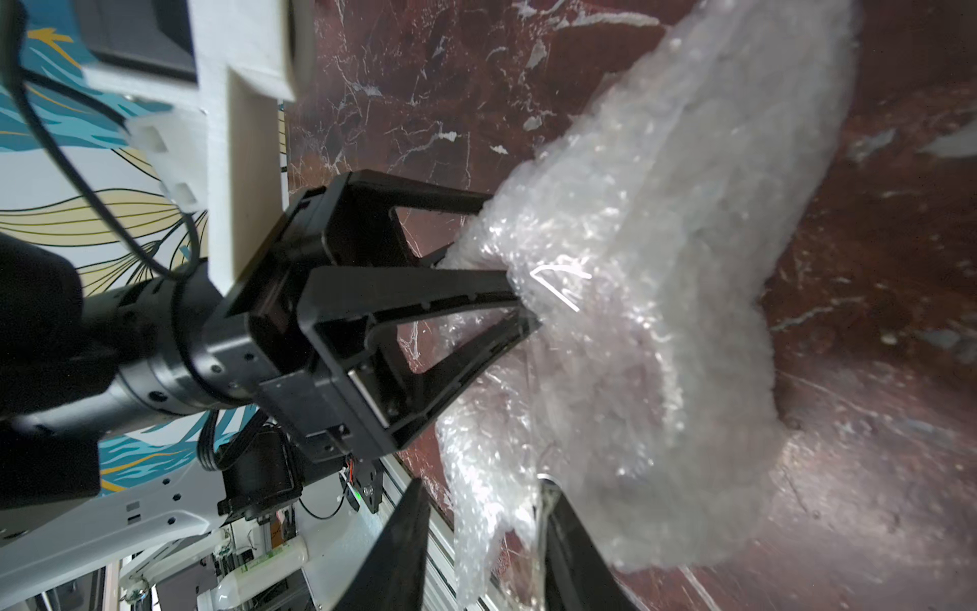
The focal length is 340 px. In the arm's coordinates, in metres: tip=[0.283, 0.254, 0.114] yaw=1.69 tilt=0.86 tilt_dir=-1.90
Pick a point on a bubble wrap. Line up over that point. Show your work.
Bubble wrap: pixel (636, 230)
Where the gripper would land: (516, 473)
Error right in the picture ≈ 0.029 m
Error up in the picture ≈ 0.068 m
Picture right, in the arm's axes = (cos(yaw), sin(yaw)) = (cos(1.69), sin(1.69)) = (-0.119, 0.993)
Picture up, in the arm's axes = (-sin(yaw), cos(yaw)) = (-0.993, -0.119)
Move = error right * picture right + error up * picture up = 0.029 * (-0.119, 0.993) + 0.068 * (-0.993, -0.119) = (-0.071, 0.021) m
Target = tip + move = (0.283, 0.254) + (-0.071, 0.021) = (0.212, 0.275) m
Distance to move = sqrt((-0.071)^2 + 0.021^2) = 0.074 m
Lined up before moving (within 0.02 m)? 0.074 >= 0.02, so no
